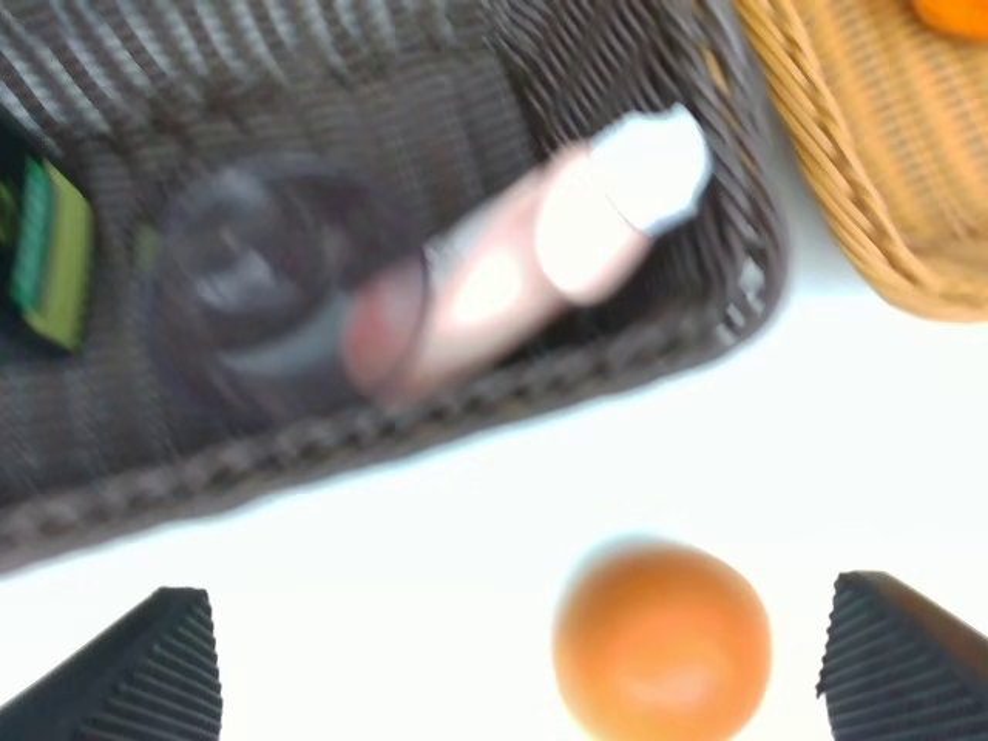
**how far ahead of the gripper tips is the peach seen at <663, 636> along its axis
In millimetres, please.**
102 millimetres.

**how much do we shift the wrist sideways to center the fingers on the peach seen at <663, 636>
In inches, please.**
1.6 inches to the right.

